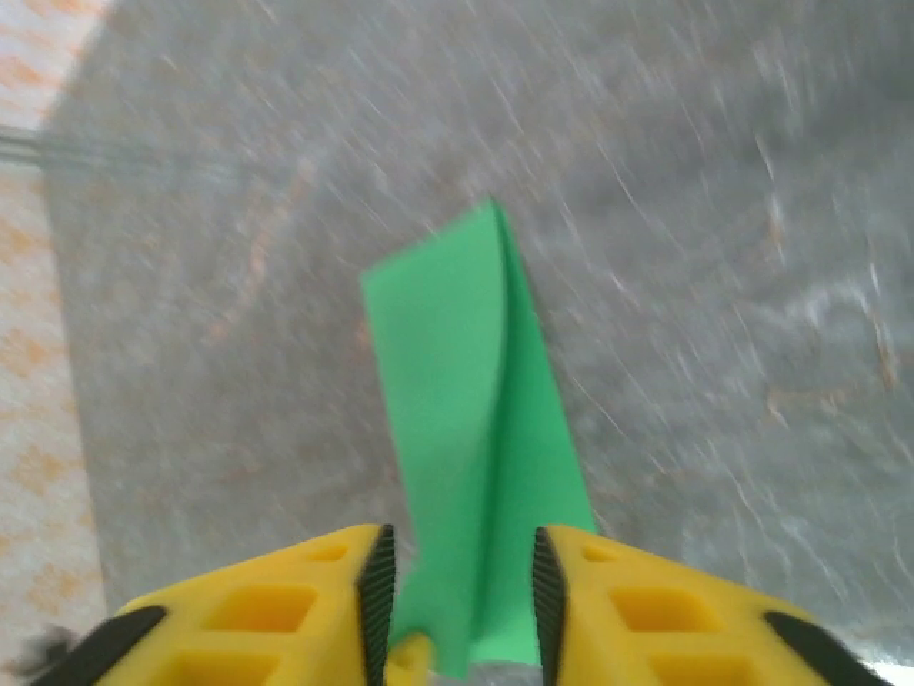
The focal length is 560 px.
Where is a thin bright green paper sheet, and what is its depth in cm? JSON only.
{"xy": [490, 472], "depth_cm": 23.8}
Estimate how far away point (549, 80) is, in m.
0.21
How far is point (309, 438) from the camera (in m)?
0.33
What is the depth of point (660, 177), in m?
0.18
